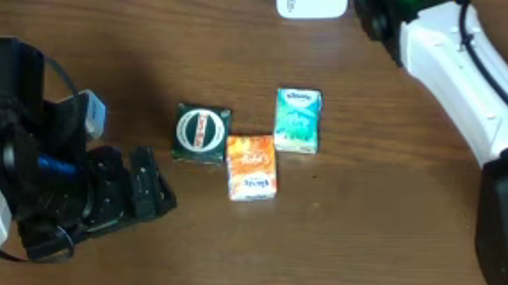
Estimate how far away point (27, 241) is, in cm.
69.6
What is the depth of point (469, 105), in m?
0.641
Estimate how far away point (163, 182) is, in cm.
73.3
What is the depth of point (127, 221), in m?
0.672
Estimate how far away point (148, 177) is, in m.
0.683
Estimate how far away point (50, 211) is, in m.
0.635
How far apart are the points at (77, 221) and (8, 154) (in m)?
0.153
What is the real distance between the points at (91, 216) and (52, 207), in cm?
4.6
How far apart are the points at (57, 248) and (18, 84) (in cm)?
18.6
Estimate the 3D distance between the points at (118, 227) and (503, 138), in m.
0.317
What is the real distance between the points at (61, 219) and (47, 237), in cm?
4.3
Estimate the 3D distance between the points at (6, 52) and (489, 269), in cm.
40.4
